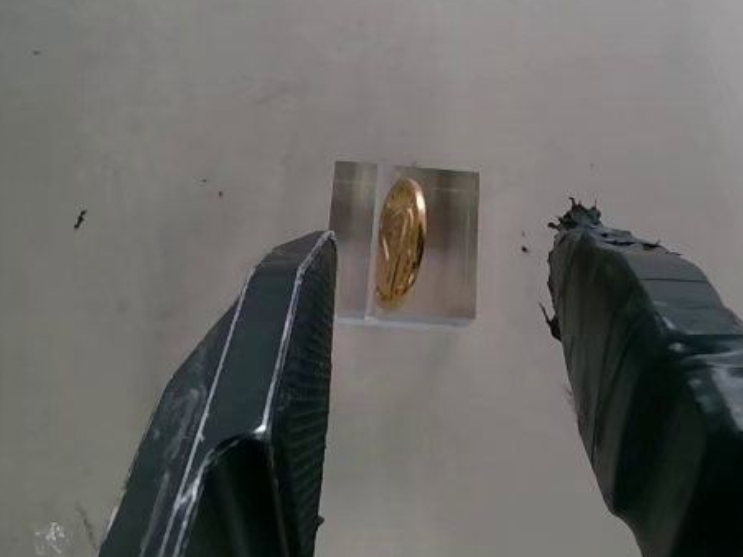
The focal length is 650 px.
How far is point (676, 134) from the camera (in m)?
0.149
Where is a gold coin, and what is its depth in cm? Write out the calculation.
Pixel: (402, 219)
Edge pixels: (396, 308), (406, 178)
Span in the image = √((406 − 396)² + (308 − 178)²) = 130 px
Actual span ≈ 2.7 cm
Distance = focal length × actual span ÷ span in the image = 650 × 2.7 ÷ 130 = 13.5 cm
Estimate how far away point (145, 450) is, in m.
0.062
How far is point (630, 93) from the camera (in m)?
0.152
